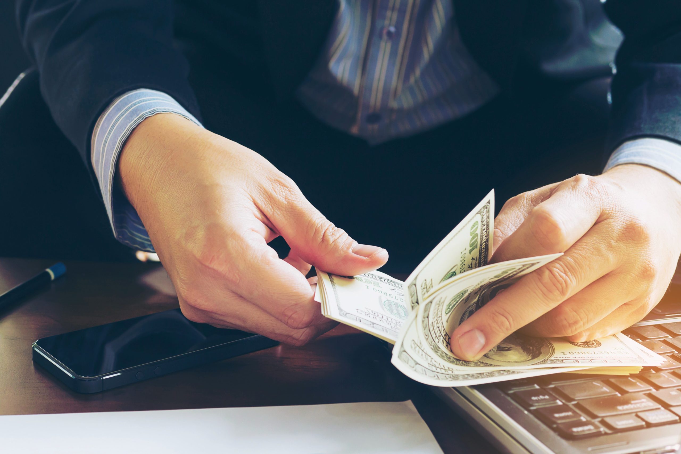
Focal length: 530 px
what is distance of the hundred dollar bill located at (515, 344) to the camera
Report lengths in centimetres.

25.5

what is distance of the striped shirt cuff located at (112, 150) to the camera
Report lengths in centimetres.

29.6

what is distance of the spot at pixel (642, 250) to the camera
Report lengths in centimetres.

25.2

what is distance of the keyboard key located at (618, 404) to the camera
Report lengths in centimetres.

20.4

